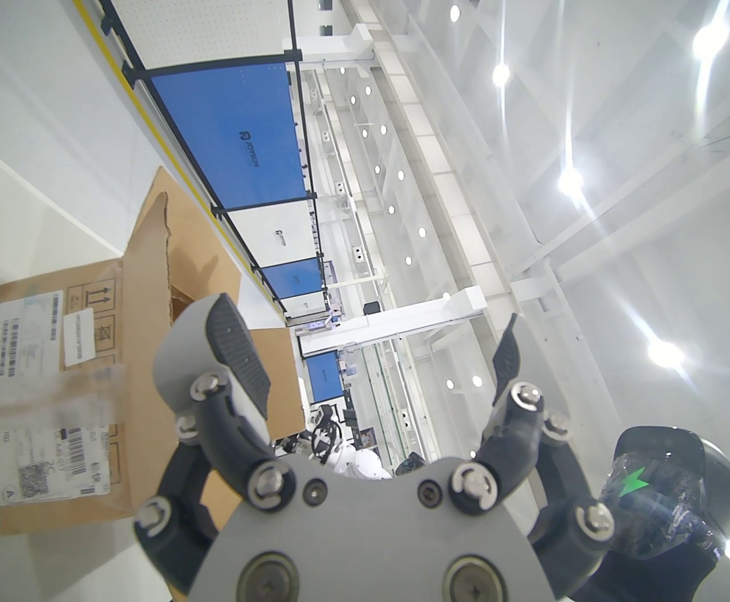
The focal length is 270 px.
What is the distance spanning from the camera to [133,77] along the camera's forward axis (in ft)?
5.38

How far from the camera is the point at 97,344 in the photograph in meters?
0.23

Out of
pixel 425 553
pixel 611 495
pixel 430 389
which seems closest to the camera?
pixel 425 553

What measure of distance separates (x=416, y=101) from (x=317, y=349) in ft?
20.60

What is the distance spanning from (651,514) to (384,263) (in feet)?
24.90

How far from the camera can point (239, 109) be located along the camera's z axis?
202.7cm

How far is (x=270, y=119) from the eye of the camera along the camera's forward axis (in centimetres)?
216.0

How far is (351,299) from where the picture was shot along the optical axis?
24.207 feet

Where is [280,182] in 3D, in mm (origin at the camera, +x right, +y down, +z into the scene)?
(-935, -1206, 2750)

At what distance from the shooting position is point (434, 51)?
5.66 meters

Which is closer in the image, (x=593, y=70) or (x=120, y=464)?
(x=120, y=464)

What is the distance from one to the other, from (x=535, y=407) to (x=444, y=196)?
6273 mm

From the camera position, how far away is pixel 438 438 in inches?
260.59

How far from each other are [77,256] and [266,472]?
1.754 ft

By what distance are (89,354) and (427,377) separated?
743.6cm

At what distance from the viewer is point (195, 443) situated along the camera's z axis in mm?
79

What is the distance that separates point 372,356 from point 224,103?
6592mm

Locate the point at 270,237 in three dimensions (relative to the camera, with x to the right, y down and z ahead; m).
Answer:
(-1.305, -0.813, 3.472)

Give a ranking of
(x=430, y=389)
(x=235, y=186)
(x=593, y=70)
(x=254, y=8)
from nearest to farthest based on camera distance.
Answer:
(x=254, y=8), (x=235, y=186), (x=593, y=70), (x=430, y=389)

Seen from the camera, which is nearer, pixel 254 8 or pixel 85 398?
pixel 85 398

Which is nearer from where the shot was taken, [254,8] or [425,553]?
[425,553]

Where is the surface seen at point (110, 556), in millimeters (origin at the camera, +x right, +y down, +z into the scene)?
(-344, 337, 314)

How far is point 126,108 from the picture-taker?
159.6cm
